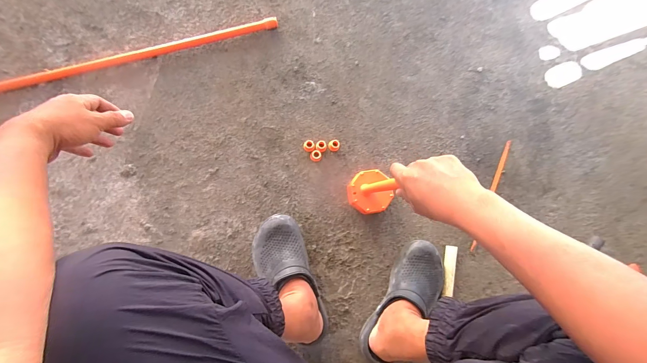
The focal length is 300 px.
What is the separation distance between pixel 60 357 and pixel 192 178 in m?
0.535

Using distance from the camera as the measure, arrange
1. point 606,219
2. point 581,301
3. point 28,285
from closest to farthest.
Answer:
point 28,285, point 581,301, point 606,219

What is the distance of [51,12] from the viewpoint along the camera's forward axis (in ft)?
2.426

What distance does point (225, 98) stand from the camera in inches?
29.13

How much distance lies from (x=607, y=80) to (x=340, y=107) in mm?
739

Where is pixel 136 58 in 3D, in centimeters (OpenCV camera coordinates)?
(-46.2, -30.4, 73.4)

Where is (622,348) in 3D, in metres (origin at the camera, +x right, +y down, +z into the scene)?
(0.222, 0.124, 0.220)

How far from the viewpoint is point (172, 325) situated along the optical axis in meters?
0.250

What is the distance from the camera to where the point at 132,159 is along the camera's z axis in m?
0.703

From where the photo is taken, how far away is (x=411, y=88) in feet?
2.519

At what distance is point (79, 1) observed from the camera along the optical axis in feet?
2.445

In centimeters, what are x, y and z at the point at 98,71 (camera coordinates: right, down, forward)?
(-55.3, -27.2, 73.1)

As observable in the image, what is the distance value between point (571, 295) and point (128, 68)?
918 mm

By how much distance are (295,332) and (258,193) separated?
32.5cm

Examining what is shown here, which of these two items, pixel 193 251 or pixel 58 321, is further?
pixel 193 251

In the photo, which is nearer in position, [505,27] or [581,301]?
[581,301]

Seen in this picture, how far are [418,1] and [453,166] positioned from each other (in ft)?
2.070

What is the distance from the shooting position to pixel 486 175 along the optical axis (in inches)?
30.03

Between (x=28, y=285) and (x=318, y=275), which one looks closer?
(x=28, y=285)

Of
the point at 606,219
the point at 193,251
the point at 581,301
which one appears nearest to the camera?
the point at 581,301

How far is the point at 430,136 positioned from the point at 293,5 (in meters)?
0.497

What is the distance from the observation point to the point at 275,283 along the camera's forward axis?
0.604 meters

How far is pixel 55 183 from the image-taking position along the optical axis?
678 millimetres
